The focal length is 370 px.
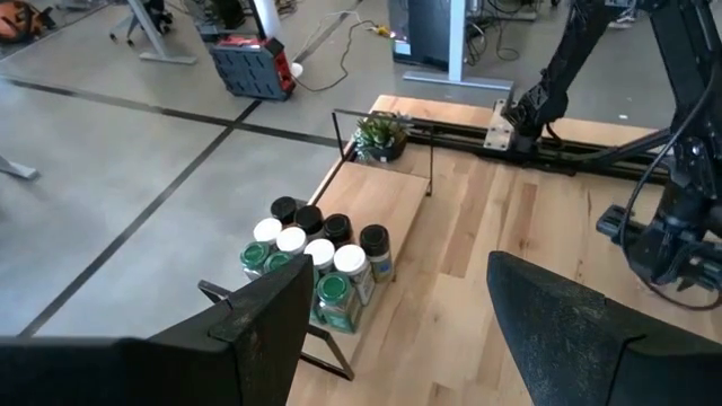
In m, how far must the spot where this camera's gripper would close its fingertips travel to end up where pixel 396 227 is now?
0.568

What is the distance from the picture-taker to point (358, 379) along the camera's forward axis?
21.68 inches

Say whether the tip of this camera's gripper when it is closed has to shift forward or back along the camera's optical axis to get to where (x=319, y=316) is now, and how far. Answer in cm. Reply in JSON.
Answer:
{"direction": "forward", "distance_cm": 43.3}

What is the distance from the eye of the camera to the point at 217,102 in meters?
2.719

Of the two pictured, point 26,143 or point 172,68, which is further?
point 172,68

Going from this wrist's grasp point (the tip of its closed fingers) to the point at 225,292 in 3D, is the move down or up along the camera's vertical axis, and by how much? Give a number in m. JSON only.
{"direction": "down", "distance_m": 0.095}

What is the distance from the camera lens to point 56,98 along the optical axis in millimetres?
3069

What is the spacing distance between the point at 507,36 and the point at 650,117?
1.237 meters

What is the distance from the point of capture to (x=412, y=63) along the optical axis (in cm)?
273.0

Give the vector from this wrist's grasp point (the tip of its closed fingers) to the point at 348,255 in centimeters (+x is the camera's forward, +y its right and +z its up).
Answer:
(40.9, -3.2, -5.1)

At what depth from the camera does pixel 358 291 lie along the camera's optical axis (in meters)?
0.531

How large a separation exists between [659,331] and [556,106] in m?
0.734

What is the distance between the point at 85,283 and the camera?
5.722ft

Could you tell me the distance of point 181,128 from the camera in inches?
99.87

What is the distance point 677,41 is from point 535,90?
0.292 metres

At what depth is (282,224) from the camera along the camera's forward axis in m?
0.582

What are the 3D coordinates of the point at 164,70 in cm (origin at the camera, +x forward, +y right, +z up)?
(318.8, -175.5, 119.5)

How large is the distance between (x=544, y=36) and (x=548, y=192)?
2.539 metres

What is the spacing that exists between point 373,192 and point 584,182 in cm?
43.6

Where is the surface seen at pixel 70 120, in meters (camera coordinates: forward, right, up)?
(2.815, -2.284, 0.671)

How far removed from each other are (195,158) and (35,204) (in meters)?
0.990

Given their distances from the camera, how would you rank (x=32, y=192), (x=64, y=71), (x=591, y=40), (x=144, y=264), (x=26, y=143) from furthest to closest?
1. (x=64, y=71)
2. (x=26, y=143)
3. (x=32, y=192)
4. (x=144, y=264)
5. (x=591, y=40)

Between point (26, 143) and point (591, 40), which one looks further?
point (26, 143)

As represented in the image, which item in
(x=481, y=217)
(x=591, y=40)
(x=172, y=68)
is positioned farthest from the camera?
(x=172, y=68)

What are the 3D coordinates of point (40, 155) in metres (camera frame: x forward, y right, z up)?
(2.546, -2.280, 0.360)

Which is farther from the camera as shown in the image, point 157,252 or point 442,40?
point 442,40

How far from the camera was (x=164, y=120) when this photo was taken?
264.7 cm
